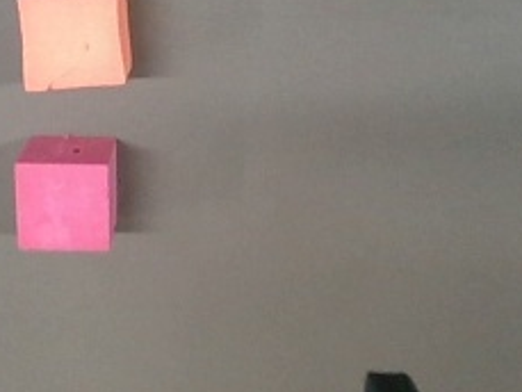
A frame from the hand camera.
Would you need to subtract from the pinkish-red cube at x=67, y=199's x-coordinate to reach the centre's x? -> No
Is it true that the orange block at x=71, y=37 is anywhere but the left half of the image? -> No
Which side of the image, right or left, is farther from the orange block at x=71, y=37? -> Right
